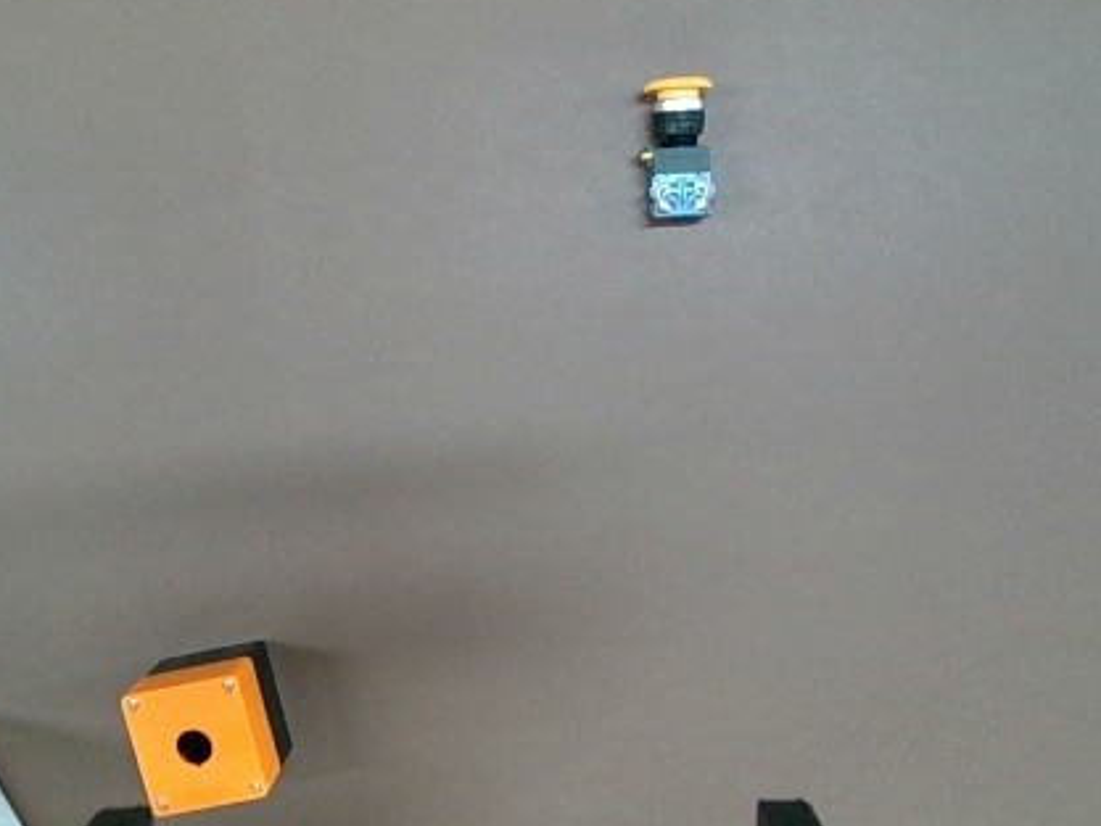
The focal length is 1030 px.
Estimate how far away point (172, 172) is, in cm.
61.0
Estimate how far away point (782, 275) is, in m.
0.61
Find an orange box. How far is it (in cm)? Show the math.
Location: (204, 716)
Endpoints: (133, 749), (281, 712)
Size in pixels = √((281 − 133)² + (749 − 712)²) = 153 px
True size ≈ 8.8 cm
Depth = focal length × true size / size in pixels = 1030 × 8.8 / 153 = 59.2 cm
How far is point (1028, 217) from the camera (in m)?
0.60
